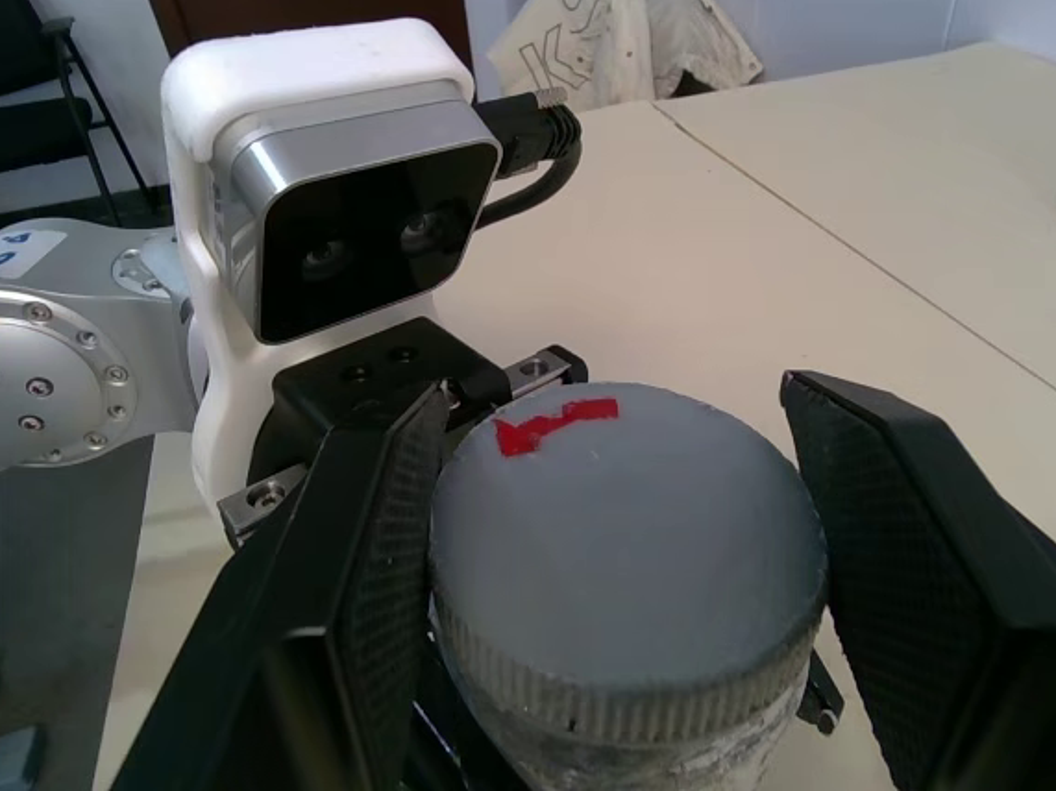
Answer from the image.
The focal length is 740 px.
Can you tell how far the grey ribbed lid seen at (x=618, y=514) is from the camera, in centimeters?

Around 8.5 cm.

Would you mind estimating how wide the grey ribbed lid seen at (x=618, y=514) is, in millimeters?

Around 44 mm.

